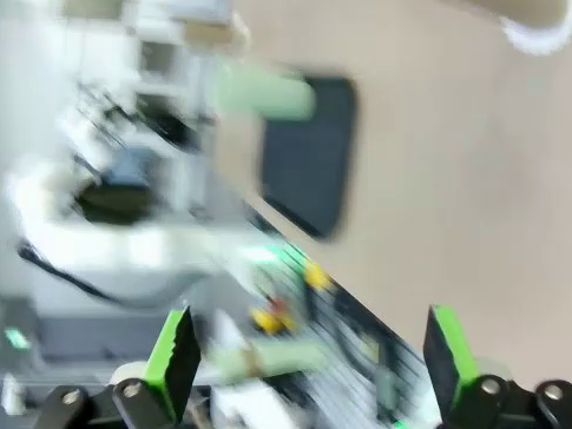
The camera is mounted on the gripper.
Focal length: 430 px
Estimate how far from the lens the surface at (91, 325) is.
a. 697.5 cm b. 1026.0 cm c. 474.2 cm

c

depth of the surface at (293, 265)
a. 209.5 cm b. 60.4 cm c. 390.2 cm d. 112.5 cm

d

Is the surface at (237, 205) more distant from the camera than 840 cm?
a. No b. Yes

a

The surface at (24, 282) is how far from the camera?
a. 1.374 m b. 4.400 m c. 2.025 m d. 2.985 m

b

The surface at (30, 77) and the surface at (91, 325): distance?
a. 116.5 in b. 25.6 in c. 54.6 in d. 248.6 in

a

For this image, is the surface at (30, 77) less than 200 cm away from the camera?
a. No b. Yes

a

